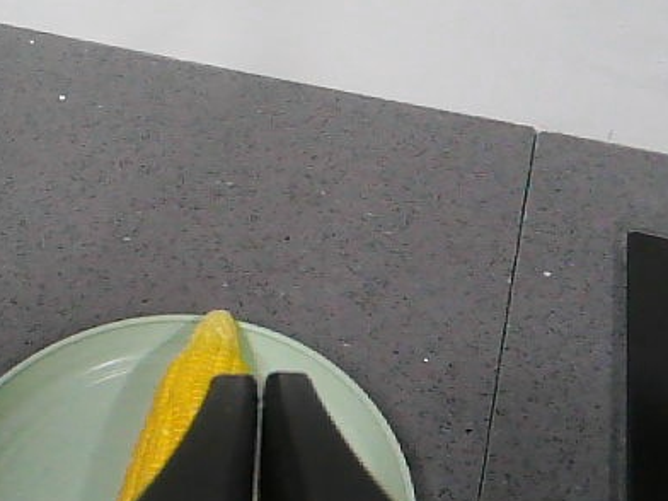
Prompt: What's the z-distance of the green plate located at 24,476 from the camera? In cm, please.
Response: 35.3 centimeters.

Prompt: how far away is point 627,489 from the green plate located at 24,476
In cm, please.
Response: 26.1 centimeters.

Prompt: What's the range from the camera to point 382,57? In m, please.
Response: 0.608 meters.

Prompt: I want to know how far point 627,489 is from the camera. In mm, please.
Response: 389 millimeters.

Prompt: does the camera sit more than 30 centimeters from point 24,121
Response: Yep.

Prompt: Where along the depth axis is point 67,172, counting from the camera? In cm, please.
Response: 53.0 centimeters.

